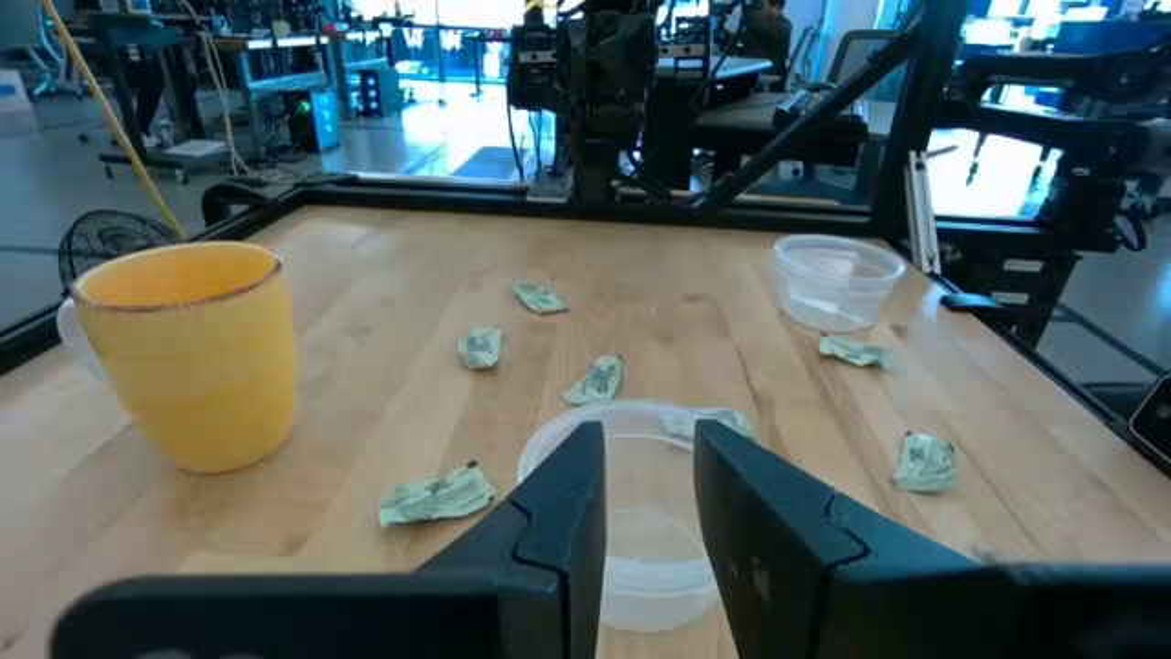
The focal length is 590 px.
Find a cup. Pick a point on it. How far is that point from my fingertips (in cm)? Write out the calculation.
Where the fingertips would meet: pixel (645, 439), depth ≈ 11.0 cm
Cup: pixel (172, 317), depth ≈ 25.4 cm
Ahead = object depth - fingertip depth = 25.4 - 11.0 = 14.4 cm
Right of the fingertips ≈ -19.1 cm
Down from the fingertips ≈ -2.7 cm
Straight-line distance = √(ahead² + right² + down²) = √(14.4² + (-19.1)² + (-2.7)²) = 24.1 cm
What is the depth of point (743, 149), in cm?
112.1
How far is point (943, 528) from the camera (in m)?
0.297
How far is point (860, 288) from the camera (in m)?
0.465
